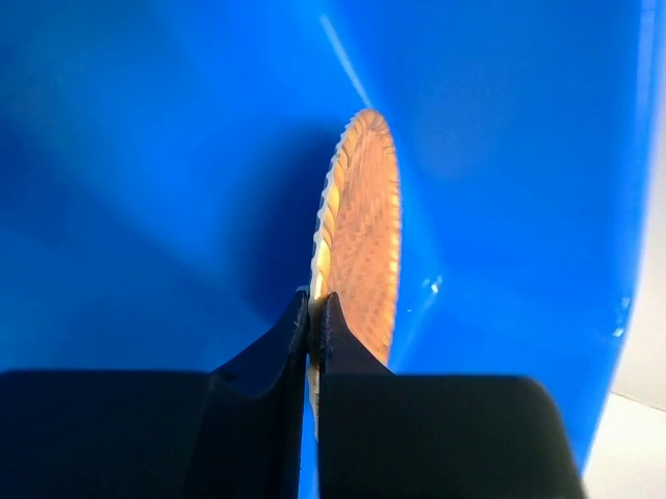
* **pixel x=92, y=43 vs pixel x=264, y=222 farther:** Pixel x=264, y=222
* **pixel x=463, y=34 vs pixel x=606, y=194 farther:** Pixel x=606, y=194
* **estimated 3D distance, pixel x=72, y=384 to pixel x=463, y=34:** 207 millimetres
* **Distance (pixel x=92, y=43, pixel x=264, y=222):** 103 millimetres
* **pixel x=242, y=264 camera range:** 206 millimetres
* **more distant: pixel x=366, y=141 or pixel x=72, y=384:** Pixel x=366, y=141
